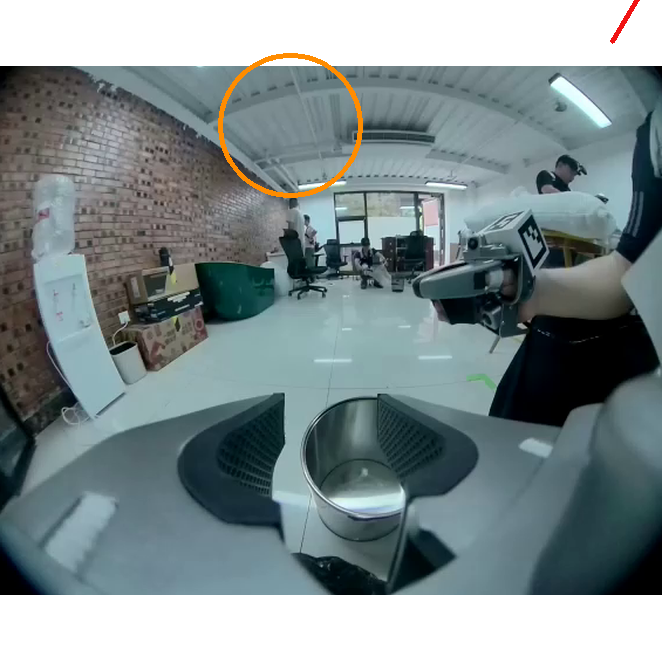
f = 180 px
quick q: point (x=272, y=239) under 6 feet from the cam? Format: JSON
{"result": false}
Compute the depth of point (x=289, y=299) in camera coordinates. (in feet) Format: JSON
{"result_ft": 9.0}
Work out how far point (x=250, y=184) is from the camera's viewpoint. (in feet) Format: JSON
{"result_ft": 8.1}
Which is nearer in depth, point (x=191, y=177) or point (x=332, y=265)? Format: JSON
{"result": "point (x=191, y=177)"}
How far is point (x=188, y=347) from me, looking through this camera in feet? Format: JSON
{"result_ft": 4.1}
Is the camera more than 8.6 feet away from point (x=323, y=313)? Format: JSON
{"result": false}
